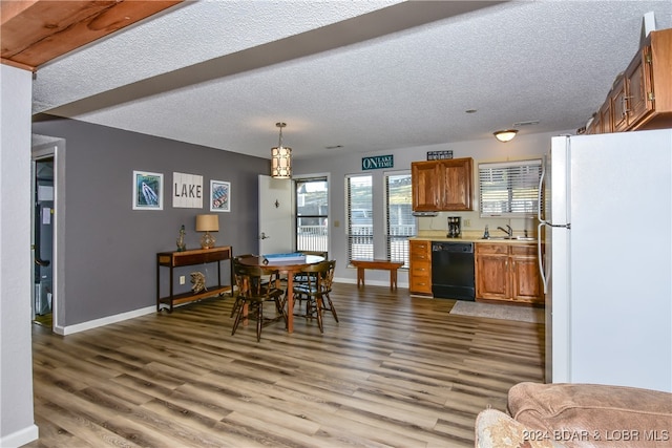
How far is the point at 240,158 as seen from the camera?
610 centimetres

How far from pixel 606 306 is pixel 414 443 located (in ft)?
4.14

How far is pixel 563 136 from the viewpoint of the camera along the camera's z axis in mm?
1921

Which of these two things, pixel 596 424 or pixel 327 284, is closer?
pixel 596 424

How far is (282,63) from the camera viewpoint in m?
2.56

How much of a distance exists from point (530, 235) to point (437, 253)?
140cm

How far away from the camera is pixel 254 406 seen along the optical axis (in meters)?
2.26

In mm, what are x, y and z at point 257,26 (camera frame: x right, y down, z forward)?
(-376, -950, 1629)

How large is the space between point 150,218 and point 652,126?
17.2ft

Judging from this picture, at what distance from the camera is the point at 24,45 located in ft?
5.54

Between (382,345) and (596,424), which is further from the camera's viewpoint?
(382,345)

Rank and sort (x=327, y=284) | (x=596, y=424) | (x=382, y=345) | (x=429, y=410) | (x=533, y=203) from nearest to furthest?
(x=596, y=424), (x=429, y=410), (x=382, y=345), (x=327, y=284), (x=533, y=203)

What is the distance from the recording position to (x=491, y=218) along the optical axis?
17.6ft

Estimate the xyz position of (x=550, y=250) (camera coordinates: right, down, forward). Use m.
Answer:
(1.27, 0.16, 2.00)

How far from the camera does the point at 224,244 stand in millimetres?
5742

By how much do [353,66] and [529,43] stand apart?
122 cm

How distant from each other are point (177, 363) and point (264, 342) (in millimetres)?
809

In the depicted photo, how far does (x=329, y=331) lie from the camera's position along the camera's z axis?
3.76 metres

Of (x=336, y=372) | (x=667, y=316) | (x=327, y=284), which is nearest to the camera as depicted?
(x=667, y=316)

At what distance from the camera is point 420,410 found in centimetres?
220

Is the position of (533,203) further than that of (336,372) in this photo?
Yes

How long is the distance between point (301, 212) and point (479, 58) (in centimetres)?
500

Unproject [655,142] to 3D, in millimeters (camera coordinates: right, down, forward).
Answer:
(1590, -407, 1683)
